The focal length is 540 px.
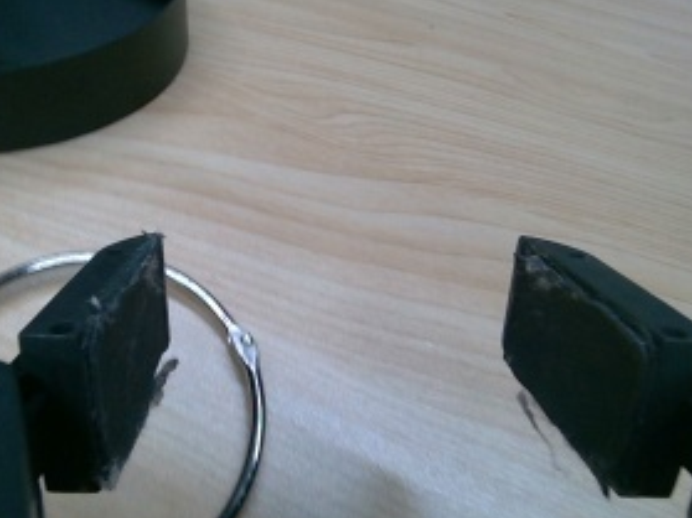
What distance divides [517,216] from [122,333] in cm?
15.3

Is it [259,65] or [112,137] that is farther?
[259,65]

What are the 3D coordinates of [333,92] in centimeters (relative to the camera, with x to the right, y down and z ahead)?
(-0.6, -6.9, 22.5)

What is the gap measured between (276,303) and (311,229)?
3.2 cm

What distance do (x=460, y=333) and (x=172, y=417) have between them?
0.269ft

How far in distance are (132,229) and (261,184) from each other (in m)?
0.05

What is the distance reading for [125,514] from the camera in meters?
0.11

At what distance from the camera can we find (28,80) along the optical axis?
154 mm

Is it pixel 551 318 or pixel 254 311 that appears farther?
pixel 254 311

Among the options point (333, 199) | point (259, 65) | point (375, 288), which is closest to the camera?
point (375, 288)

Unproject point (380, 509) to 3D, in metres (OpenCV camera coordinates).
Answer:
(0.008, 0.056, 0.123)

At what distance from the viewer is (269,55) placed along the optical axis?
0.23 meters

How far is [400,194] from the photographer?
191 mm

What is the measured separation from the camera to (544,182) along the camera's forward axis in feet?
0.69

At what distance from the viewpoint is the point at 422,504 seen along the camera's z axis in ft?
0.41

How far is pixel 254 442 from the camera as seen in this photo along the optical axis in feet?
0.41

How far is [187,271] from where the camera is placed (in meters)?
0.15

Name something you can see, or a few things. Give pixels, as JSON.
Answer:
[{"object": "ring", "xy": [244, 355]}]
